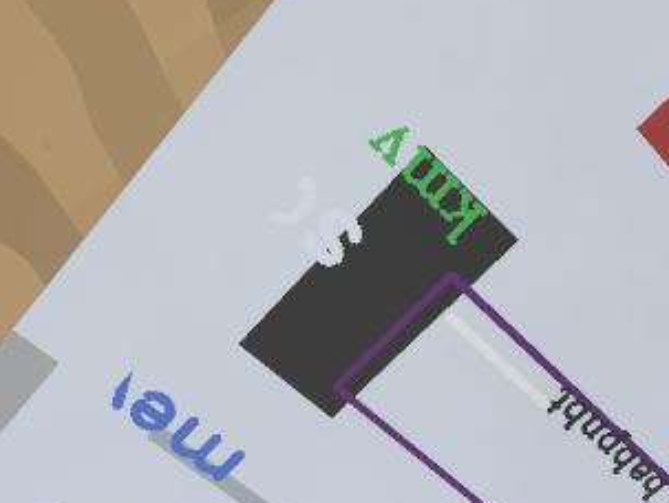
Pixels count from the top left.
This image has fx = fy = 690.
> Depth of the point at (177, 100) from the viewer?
~131 millimetres.
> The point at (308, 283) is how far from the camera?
~142 millimetres.
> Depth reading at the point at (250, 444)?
~152 millimetres.
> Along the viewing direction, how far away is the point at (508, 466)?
~160 millimetres.
